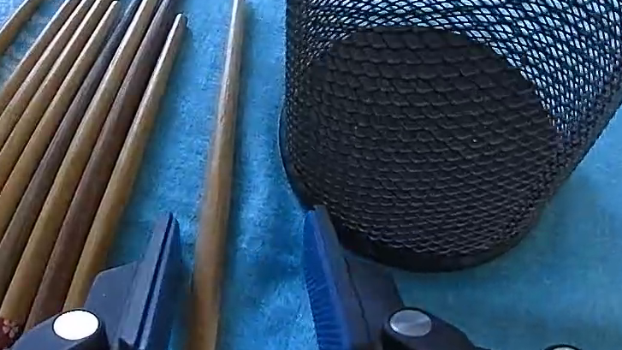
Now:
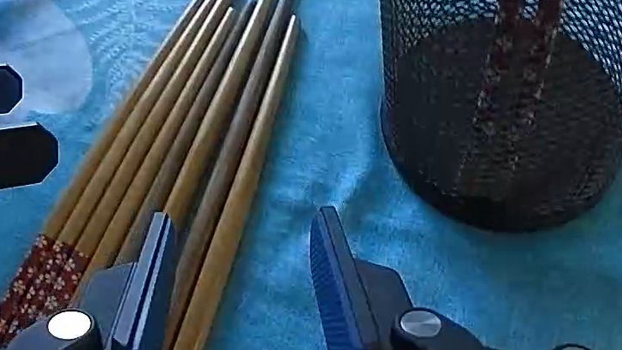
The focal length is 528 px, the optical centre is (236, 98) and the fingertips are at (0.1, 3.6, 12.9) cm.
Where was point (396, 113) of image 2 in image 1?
[300, 130]
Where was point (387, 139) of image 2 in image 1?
[286, 160]
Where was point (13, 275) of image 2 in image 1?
out of view
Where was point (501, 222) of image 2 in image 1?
[418, 259]
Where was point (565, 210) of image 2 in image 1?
[490, 243]
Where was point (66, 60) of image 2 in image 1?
out of view
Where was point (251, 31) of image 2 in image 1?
[134, 29]
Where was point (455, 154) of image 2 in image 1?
[371, 180]
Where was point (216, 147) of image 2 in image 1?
[86, 163]
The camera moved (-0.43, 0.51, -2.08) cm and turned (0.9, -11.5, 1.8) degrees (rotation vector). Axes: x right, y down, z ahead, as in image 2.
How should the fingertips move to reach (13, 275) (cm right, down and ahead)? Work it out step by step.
Same point in image 1: out of view, so can't triangulate
Estimated depth ≈ 15.6 cm
Right of the camera ≈ -7.4 cm
Down from the camera ≈ 5.8 cm
Offset = (right, down, depth) - fingertips = (-7.4, 5.8, 15.6) - (0.1, 3.6, 12.9) = (-7.5, 2.2, 2.7) cm
Between the fingers? no
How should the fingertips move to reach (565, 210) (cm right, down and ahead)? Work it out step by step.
Same point in image 1: (490, 243)
Lens distortion: too large to triangulate
Estimated depth ≈ 12.1 cm
Right of the camera ≈ 9.0 cm
Down from the camera ≈ 3.1 cm
Offset = (right, down, depth) - fingertips = (9.0, 3.1, 12.1) - (0.1, 3.6, 12.9) = (8.9, -0.5, -0.8) cm
Between the fingers? no
